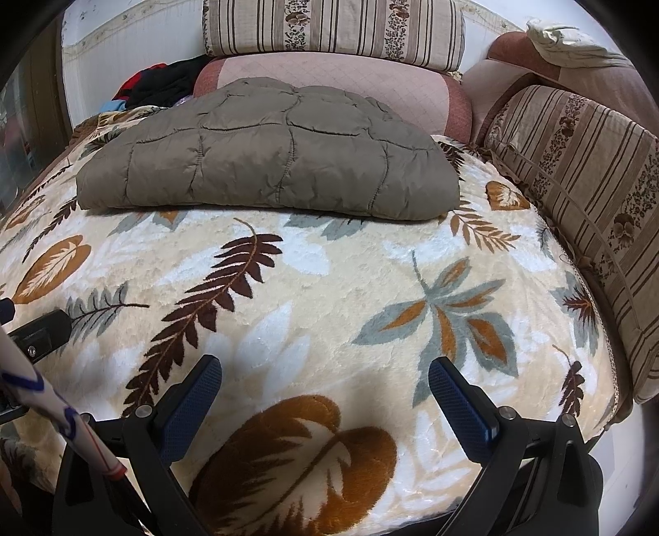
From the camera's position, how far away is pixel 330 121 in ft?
0.785

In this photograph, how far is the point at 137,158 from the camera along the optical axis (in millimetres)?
203

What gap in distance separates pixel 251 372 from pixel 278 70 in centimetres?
68.5

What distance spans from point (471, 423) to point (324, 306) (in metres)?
0.146

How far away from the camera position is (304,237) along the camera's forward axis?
25.5 centimetres

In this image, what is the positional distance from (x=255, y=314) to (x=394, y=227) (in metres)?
0.188

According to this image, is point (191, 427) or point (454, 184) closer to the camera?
point (191, 427)

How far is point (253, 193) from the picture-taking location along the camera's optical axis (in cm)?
24.6

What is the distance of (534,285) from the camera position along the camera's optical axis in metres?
0.236

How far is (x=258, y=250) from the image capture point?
23.4 centimetres

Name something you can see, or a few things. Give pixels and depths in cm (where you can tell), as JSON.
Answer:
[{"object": "white cord", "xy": [61, 412]}, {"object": "quilted olive-brown jacket", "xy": [268, 152], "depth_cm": 22.1}, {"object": "pink bolster", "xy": [329, 78], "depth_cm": 48.2}, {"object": "leaf-patterned cream blanket", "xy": [329, 280], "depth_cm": 21.9}]

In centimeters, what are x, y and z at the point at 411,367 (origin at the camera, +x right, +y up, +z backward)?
(6.3, -6.1, -17.2)

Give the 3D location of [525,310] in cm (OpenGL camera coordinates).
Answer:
(21.2, -2.7, -20.6)

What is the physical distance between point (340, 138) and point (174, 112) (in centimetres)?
22.5

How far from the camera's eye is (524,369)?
6.55 inches

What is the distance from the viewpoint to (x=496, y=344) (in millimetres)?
182

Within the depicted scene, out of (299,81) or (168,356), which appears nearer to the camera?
(168,356)

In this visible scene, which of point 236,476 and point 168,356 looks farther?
point 168,356
